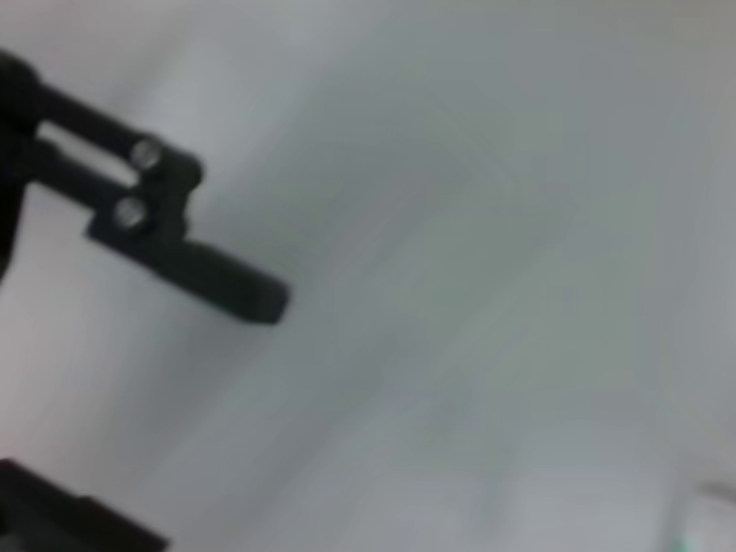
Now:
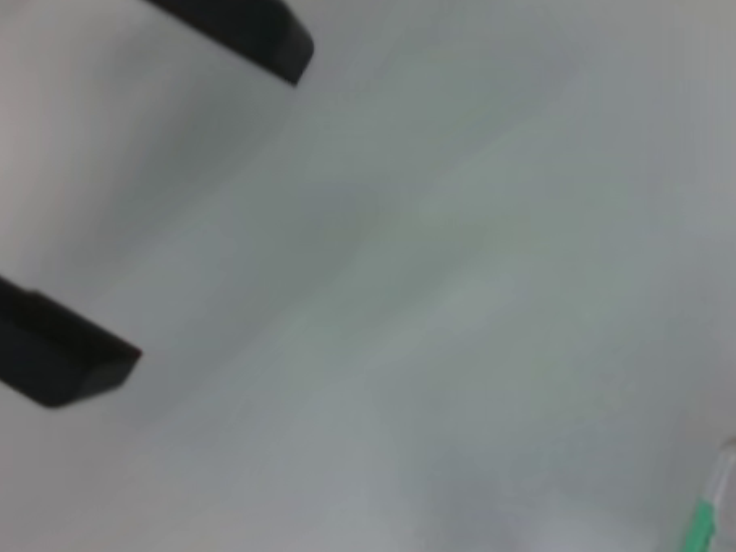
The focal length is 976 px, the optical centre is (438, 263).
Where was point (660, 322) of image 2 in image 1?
[634, 395]
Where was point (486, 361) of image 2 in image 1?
[496, 441]
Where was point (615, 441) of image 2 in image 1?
[608, 499]
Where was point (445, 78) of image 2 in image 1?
[440, 210]
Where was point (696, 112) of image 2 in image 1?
[643, 219]
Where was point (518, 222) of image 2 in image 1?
[510, 322]
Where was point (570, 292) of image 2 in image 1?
[558, 376]
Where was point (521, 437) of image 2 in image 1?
[532, 503]
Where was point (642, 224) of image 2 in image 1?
[611, 314]
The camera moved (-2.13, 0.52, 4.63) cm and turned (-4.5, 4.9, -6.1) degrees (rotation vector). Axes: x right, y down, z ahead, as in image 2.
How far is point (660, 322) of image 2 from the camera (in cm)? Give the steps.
Same point in image 1: (634, 395)
Lens distortion: small
Without the rotation = (634, 395) rotated by (4.5, -4.9, 6.1) degrees = (537, 332)
Parallax in x = 537 - 660 = -123 px
Pixels from centre = 537 - 438 = 99 px
Depth = (focal length * move right - pixels from centre * move ahead) / parallax = (976 * (-2.13) - 99 * 4.63) / (-123) = (-2078.88 - 458.37) / (-123) = -2537.25 / (-123) = 20.6 cm
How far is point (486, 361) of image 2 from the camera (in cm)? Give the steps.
Same point in image 1: (496, 441)
Lens distortion: small
Without the rotation = (496, 441) rotated by (4.5, -4.9, 6.1) degrees = (397, 363)
Parallax in x = 397 - 486 = -89 px
Pixels from centre = 397 - 438 = -41 px
Depth = (focal length * move right - pixels from centre * move ahead) / parallax = (976 * (-2.13) - (-41) * 4.63) / (-89) = (-2078.88 - (-189.83)) / (-89) = -1889.05 / (-89) = 21.2 cm
